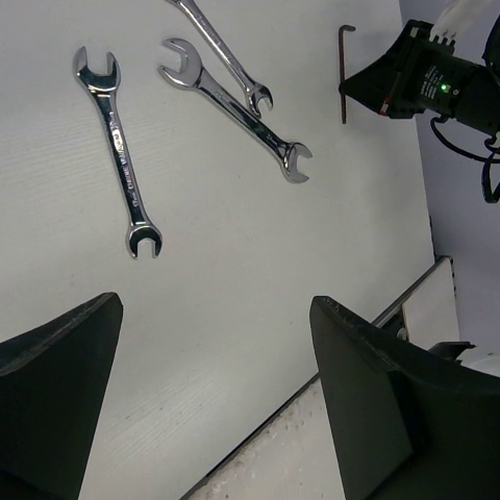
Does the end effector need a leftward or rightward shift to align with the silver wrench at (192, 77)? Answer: left
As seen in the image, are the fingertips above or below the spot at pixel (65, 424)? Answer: Above
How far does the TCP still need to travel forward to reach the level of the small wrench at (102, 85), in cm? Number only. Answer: 23.7
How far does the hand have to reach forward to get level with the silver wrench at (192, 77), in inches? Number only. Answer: 11.5
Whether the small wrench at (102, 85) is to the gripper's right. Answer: No
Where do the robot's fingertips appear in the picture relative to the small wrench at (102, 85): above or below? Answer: Below
